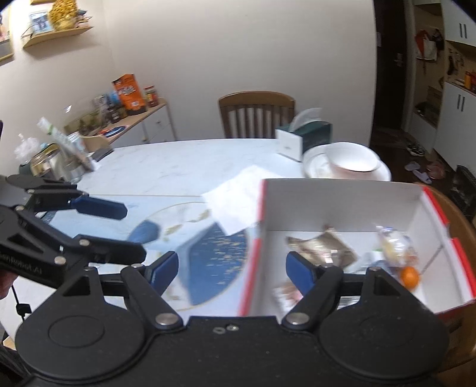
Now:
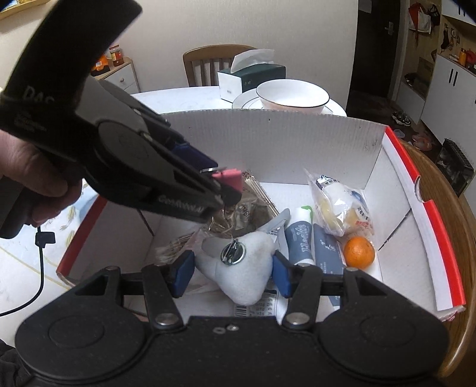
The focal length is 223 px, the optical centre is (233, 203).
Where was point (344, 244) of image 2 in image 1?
[401, 272]
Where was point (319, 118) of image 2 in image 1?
[382, 185]
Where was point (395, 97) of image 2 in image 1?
[408, 128]
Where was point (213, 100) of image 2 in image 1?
[271, 154]
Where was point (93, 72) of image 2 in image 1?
[129, 111]
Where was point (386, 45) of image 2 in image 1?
[396, 77]
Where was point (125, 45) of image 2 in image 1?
[159, 86]
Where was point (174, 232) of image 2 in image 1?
[278, 275]
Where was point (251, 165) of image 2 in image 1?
[331, 219]
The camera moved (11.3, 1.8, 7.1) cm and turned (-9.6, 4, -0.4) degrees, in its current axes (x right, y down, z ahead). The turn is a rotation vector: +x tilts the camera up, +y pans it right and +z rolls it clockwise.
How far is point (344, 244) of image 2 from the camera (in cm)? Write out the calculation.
Same point in image 1: (401, 272)
Lens distortion: too large to triangulate
Depth by eye ≈ 20.5 cm
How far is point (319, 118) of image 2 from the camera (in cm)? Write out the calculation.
Same point in image 1: (382, 185)
Lens distortion: too large to triangulate
Depth by eye ≈ 21.8 cm
